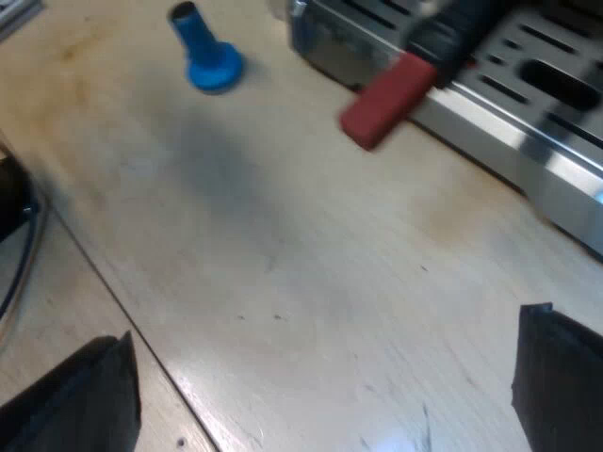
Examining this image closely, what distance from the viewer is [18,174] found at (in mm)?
489

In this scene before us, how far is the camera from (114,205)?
0.473 m

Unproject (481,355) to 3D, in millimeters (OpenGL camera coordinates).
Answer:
(103, -72, -346)

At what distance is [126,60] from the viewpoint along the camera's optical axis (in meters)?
0.552

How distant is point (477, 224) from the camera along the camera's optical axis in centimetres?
38.5

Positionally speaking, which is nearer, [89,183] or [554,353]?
[554,353]

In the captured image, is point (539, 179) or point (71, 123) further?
point (71, 123)

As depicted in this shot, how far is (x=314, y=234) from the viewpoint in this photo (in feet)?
1.358

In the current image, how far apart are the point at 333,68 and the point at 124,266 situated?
0.729ft

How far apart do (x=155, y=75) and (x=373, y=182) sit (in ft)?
0.798

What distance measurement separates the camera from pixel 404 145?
16.84 inches

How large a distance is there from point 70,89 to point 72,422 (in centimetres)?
53.7

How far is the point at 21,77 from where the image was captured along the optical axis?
0.581m

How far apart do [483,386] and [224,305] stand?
179mm

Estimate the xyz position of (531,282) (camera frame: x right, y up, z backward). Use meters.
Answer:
(0.137, -0.029, -0.359)

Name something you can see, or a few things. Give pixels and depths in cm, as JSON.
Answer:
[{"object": "table", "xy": [283, 235], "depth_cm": 41.9}]

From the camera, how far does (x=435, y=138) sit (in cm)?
42.3

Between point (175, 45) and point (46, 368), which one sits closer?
point (46, 368)
